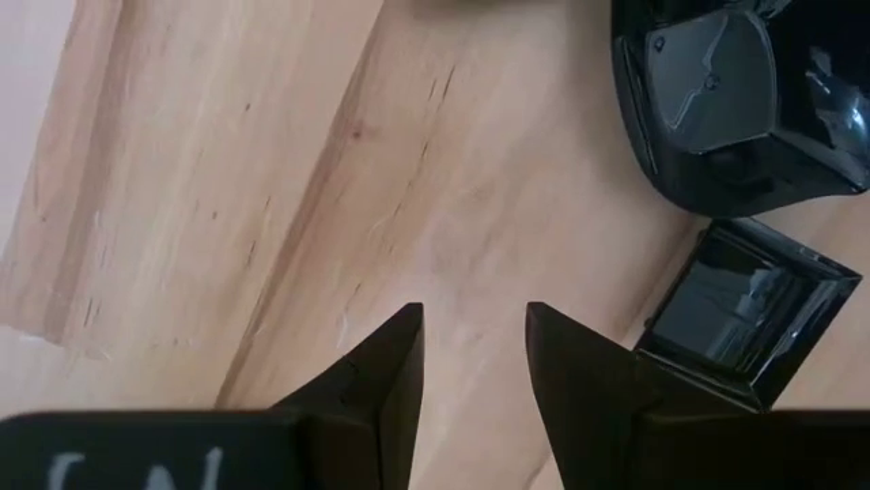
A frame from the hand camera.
**Question:** find the forward offset of the square dish @ <742, 320> from the fingertips along the approach axis
**Answer:** roughly 5.3cm

**Question:** To get my fingers lined up with the square dish @ <742, 320>, which way and how far do I move sideways?
**Answer:** 10.7cm to the right

